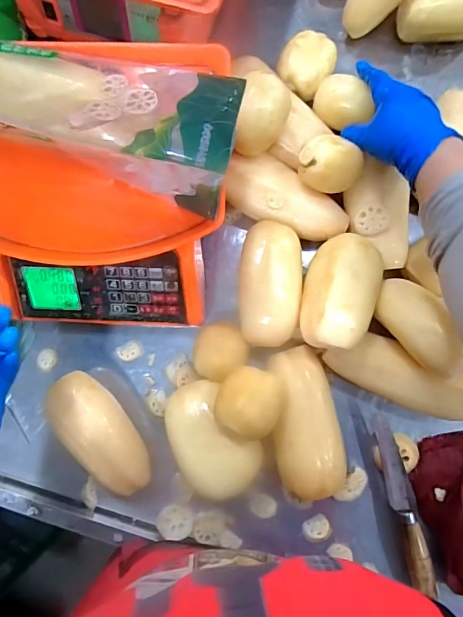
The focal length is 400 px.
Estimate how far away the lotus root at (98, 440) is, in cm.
45.1
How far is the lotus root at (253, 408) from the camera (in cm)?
41.0
